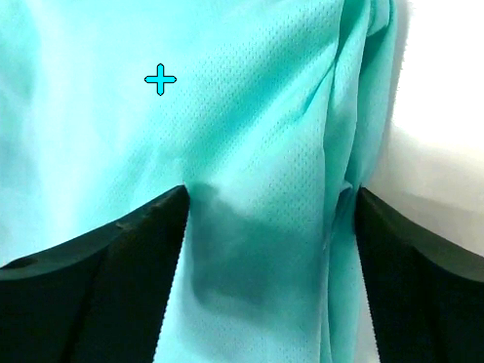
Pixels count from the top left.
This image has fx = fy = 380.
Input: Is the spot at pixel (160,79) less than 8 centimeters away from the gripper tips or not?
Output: Yes.
